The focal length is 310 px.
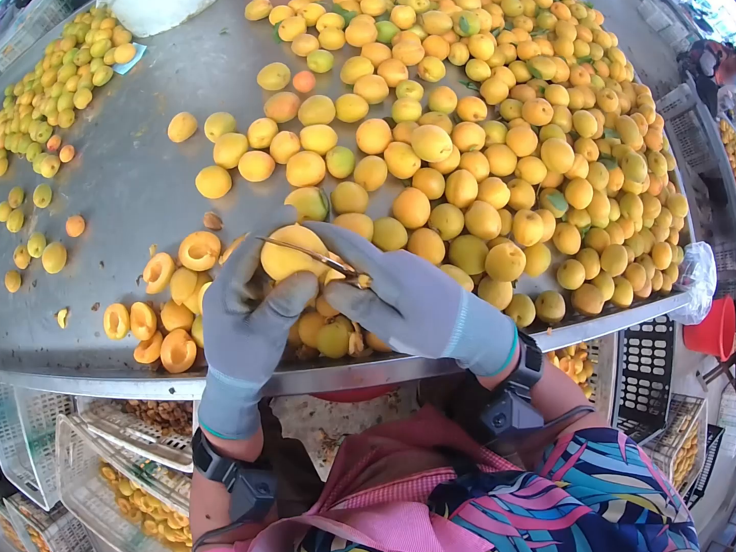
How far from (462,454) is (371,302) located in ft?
0.931

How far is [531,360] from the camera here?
230 mm

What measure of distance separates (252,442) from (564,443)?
28.8 centimetres

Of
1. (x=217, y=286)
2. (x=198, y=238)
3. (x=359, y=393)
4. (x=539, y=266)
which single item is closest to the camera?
(x=217, y=286)

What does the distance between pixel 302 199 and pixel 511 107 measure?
34.1cm

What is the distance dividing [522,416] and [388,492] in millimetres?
204

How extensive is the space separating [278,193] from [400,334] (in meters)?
0.272

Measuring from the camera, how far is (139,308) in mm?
320

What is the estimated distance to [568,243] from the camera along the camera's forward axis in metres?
0.384

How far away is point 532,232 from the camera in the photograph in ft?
1.154

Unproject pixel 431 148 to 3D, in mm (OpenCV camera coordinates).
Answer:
(74, -147, 337)

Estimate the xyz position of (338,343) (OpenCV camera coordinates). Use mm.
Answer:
(-31, 71, 326)

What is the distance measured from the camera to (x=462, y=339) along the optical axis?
215 mm

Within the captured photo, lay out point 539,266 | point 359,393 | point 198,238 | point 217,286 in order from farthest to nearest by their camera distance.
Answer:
point 359,393
point 539,266
point 198,238
point 217,286

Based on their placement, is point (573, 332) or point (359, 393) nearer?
point (573, 332)

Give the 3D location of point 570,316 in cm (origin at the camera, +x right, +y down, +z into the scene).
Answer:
(31.2, 5.9, 40.7)

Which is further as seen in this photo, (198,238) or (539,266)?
(539,266)

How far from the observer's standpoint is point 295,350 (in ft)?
1.179

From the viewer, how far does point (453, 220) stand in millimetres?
359

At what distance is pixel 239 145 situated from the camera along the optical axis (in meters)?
0.347

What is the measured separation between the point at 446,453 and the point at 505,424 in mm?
202

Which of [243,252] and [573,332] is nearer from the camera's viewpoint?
[243,252]

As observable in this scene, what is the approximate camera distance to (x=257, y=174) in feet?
1.145
